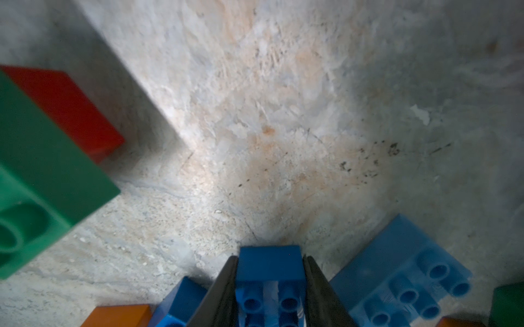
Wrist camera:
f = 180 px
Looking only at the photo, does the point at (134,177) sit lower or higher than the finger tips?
higher
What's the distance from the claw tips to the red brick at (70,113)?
4.0 inches
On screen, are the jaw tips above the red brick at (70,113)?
no
